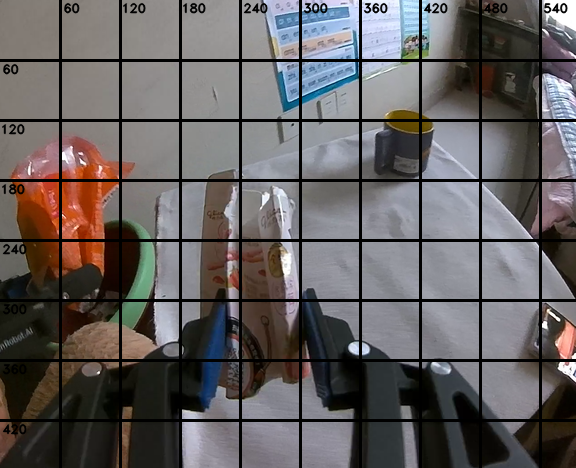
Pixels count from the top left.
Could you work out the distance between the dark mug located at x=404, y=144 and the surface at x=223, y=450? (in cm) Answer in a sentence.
That's roughly 44.9 cm.

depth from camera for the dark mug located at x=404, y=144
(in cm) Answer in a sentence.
Its depth is about 37.6 cm.

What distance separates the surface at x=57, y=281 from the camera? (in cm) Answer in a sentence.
I'd estimate 12.2 cm.

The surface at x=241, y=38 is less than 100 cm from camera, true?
Yes.

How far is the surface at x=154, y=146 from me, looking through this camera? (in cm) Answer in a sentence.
I'd say 53.6 cm.

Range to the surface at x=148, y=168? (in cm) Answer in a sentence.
It's 55.1 cm away.

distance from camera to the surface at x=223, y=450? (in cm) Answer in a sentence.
It's 19.8 cm away.

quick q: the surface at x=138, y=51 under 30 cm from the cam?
No.

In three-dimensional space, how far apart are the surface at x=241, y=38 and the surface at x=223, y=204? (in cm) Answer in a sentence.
The distance is about 60.6 cm.

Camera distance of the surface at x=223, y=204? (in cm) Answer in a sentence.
The surface at x=223, y=204 sits about 12.9 cm away.

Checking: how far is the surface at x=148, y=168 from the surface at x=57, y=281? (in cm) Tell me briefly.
Looks like 49.6 cm.

